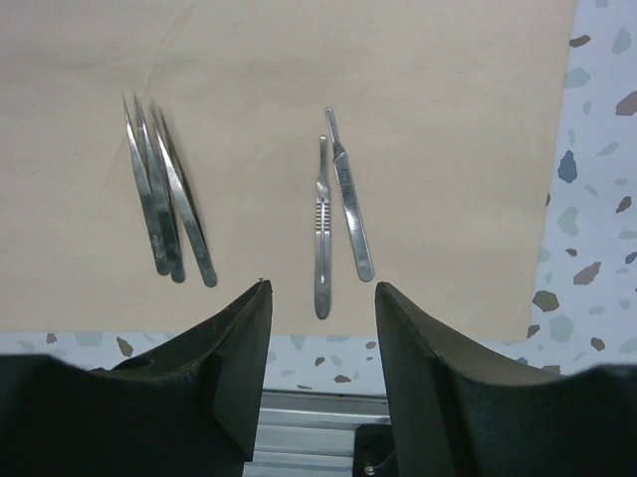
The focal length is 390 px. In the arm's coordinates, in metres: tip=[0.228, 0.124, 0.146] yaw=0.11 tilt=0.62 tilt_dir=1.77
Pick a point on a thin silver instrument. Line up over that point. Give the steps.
Thin silver instrument: pixel (341, 163)
Spot straight below the gripper: (336, 221)
Gap right in the picture ≈ 0.004 m
Gap up in the picture ≈ 0.041 m
Picture right, in the arm's axes = (cos(yaw), sin(yaw)) = (cos(0.11), sin(0.11)) = (0.994, 0.110)
Picture up, in the arm's axes = (-sin(yaw), cos(yaw)) = (-0.110, 0.994)
Move = gap right × picture right + gap up × picture up = 0.004 × (0.994, 0.110) + 0.041 × (-0.110, 0.994) = (-0.001, 0.041) m
New position = tip + move = (0.228, 0.124) + (-0.001, 0.041) = (0.227, 0.165) m
Distance to move = √((-0.001)² + 0.041²) = 0.041 m
Already lined up (within 0.02 m)? 0.041 ≥ 0.02, so no
